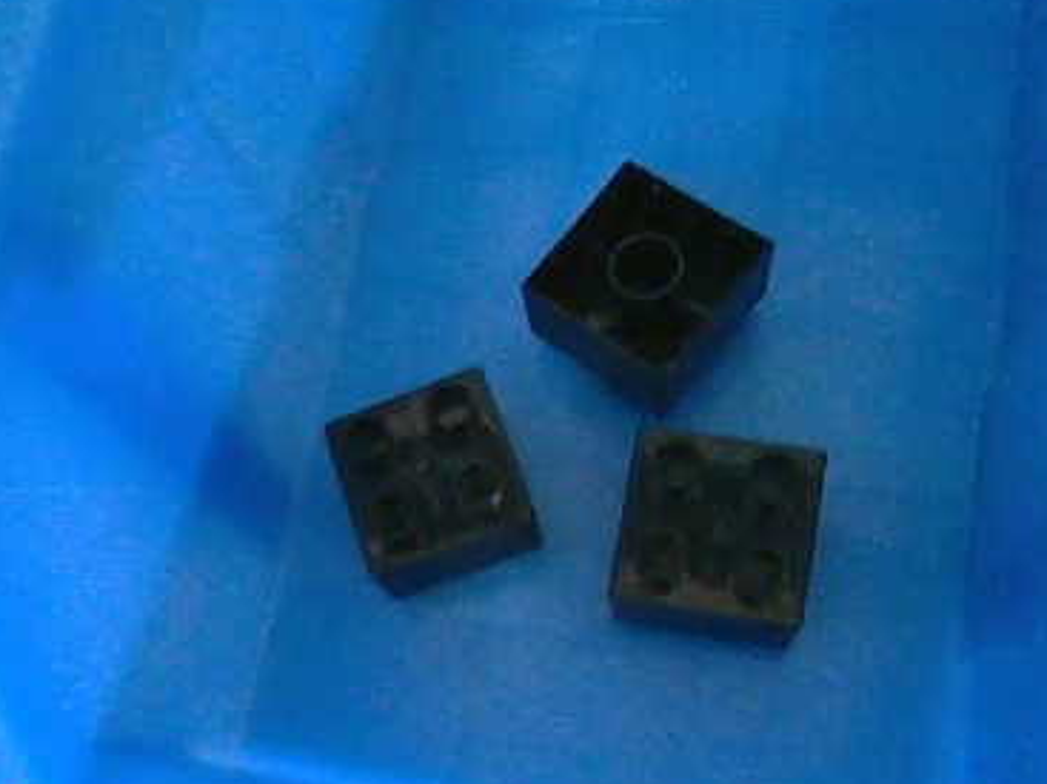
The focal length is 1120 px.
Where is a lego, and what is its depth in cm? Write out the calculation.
Position in the image: (651, 280)
Edges: (589, 367), (703, 203)
Size in the image = √((703 − 589)² + (367 − 203)²) = 200 px
True size ≈ 3.5 cm
Distance from the camera = focal length × true size ÷ size in the image = 1120 × 3.5 ÷ 200 = 19.6 cm
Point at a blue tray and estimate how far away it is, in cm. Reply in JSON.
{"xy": [275, 115], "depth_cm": 19.8}
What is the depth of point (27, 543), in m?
0.146
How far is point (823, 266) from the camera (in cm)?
21.7
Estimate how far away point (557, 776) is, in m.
0.203
